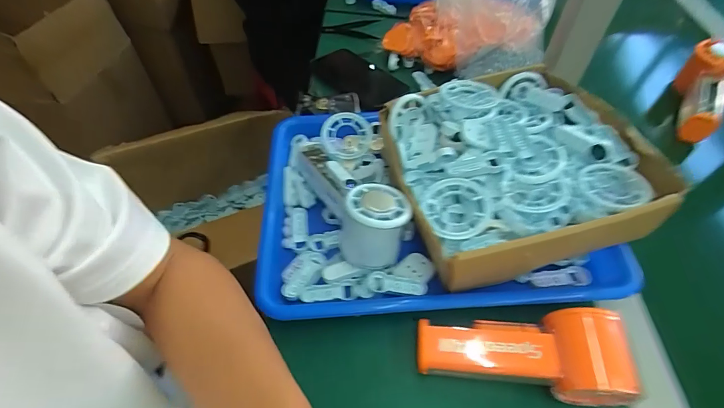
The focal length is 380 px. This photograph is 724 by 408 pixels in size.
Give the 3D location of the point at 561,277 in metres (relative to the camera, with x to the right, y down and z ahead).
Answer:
(0.186, 0.069, 0.353)

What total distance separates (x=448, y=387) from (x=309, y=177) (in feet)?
0.805

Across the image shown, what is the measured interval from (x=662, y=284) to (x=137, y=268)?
855mm

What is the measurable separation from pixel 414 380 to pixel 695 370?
0.680 meters

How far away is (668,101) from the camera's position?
1.758ft

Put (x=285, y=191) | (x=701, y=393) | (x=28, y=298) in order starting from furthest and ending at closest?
(x=701, y=393) > (x=285, y=191) > (x=28, y=298)

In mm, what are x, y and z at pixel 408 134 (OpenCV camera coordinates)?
(46, -69, 374)

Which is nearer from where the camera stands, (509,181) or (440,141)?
(509,181)

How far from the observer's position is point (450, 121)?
0.370 meters

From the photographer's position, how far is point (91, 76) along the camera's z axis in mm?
1175

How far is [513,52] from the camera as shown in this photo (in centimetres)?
52.0

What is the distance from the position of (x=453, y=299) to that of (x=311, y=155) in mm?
209

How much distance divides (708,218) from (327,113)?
2.134 feet

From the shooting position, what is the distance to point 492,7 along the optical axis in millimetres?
480

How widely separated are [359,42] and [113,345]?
1.764 feet

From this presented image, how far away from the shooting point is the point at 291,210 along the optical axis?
0.401 meters

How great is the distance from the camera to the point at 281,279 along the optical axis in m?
0.352

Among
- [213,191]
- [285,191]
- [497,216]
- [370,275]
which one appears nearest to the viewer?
[497,216]

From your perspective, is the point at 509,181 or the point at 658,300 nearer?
the point at 509,181

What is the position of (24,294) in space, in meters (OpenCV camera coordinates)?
(-0.156, 0.042, 0.175)

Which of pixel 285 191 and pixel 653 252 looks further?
pixel 653 252

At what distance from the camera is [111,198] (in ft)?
0.791

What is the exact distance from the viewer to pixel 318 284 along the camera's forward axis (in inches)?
13.79
